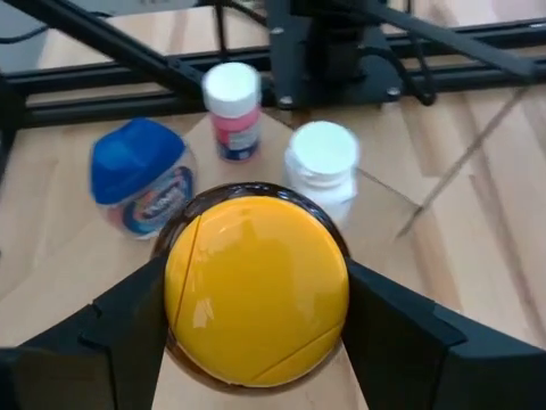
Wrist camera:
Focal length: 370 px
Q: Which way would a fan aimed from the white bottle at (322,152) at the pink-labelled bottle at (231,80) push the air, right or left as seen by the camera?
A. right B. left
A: B
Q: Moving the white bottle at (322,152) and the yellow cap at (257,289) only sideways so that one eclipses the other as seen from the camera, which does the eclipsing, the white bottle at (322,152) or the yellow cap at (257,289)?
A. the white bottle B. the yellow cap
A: B
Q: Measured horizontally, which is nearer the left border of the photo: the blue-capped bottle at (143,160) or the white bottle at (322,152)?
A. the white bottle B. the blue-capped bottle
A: B
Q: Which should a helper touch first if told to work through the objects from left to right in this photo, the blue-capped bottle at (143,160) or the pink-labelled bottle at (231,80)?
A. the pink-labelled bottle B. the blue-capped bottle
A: B
